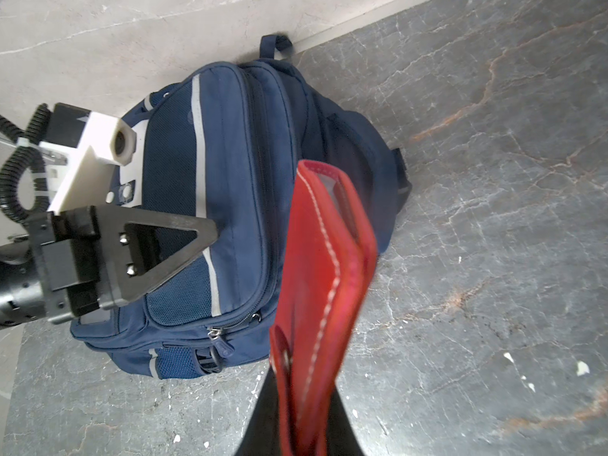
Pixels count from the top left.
Q1. Need depth of point x=150, y=387 from the camera.
A1. 38.2 centimetres

Q2. depth of point x=307, y=128
A2. 24.0 centimetres

Q3. Estimate the real-world distance between point x=566, y=294 and point x=39, y=184.
A3. 42.3 centimetres

Q4. i need the depth for point x=270, y=159
A4. 22.5 centimetres

Q5. From point x=346, y=391, how far is point x=270, y=159?
A5. 23.8 centimetres

Q6. Is point x=466, y=266 in excess of 10 centimetres from the lens? Write 1 for yes and 0 for no.
A6. 1

Q7. Work out whether point x=346, y=391 or point x=39, y=184 is the more distant one.
A7. point x=346, y=391

